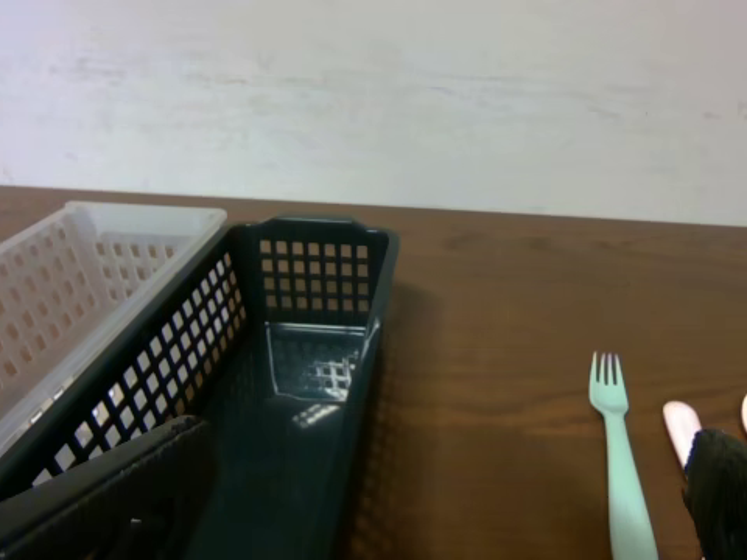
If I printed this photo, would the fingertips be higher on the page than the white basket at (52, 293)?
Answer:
No.
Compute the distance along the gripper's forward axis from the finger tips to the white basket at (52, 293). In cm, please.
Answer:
That'd be 23.4 cm.
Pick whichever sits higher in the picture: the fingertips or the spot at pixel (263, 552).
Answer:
The fingertips are higher in the picture.
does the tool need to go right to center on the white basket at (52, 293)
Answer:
no
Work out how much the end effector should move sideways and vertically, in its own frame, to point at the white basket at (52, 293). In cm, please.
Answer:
It's 27.3 cm left and 8.1 cm down in the gripper's frame.
